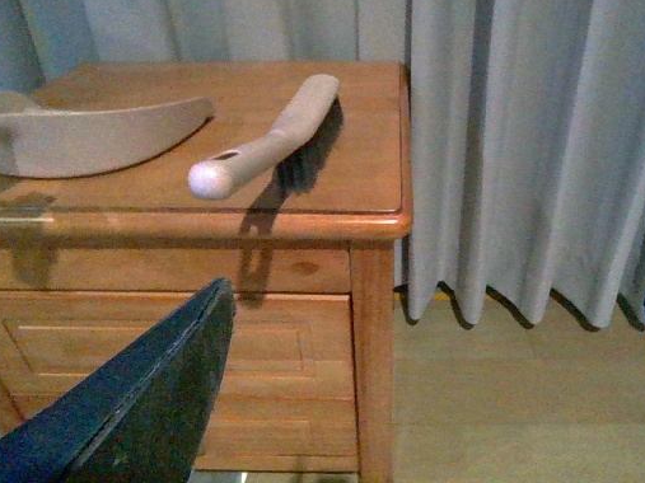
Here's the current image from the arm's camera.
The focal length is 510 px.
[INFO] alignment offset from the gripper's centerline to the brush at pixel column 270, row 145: left 100 millimeters / down 93 millimeters
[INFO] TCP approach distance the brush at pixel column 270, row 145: 261 millimeters
